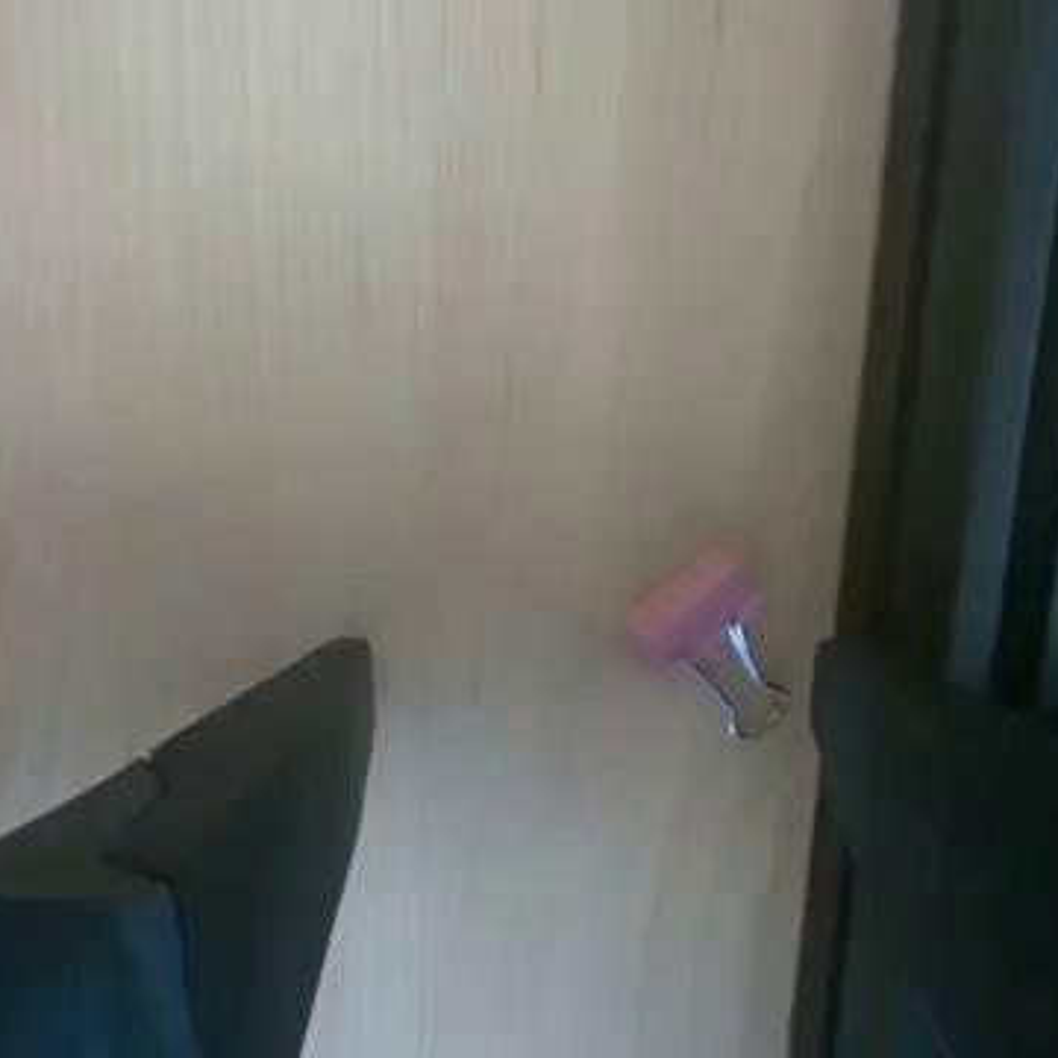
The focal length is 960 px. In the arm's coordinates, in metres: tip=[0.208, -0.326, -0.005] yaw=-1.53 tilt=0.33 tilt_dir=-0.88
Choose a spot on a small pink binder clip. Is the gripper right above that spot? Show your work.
Small pink binder clip: pixel (697, 624)
Going straight down, the gripper lands at: (570, 683)
Error right in the picture: about 0.014 m
Error up in the picture: about 0.006 m
Picture right, in the arm's axes = (cos(yaw), sin(yaw)) = (cos(-1.53), sin(-1.53)) = (0.041, -0.999)
Picture up, in the arm's axes = (-sin(yaw), cos(yaw)) = (0.999, 0.041)
Move = error right * picture right + error up * picture up = 0.014 * (0.041, -0.999) + 0.006 * (0.999, 0.041) = (0.007, -0.014) m
New position = tip + move = (0.208, -0.326) + (0.007, -0.014) = (0.215, -0.340) m
Distance to move = sqrt(0.007^2 + (-0.014)^2) = 0.016 m
Lined up (within 0.02 m)? 0.016 < 0.02, so yes
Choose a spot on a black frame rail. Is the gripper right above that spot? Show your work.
Black frame rail: pixel (956, 354)
Going straight down, the gripper lands at: (570, 683)
Error right in the picture: about 0.041 m
Error up in the picture: about 0.037 m
Picture right, in the arm's axes = (cos(yaw), sin(yaw)) = (cos(-1.53), sin(-1.53)) = (0.041, -0.999)
Picture up, in the arm's axes = (-sin(yaw), cos(yaw)) = (0.999, 0.041)
Move = error right * picture right + error up * picture up = 0.041 * (0.041, -0.999) + 0.037 * (0.999, 0.041) = (0.039, -0.039) m
New position = tip + move = (0.208, -0.326) + (0.039, -0.039) = (0.247, -0.365) m
Distance to move = sqrt(0.039^2 + (-0.039)^2) = 0.055 m
Lined up (within 0.02 m)? 0.055 >= 0.02, so no
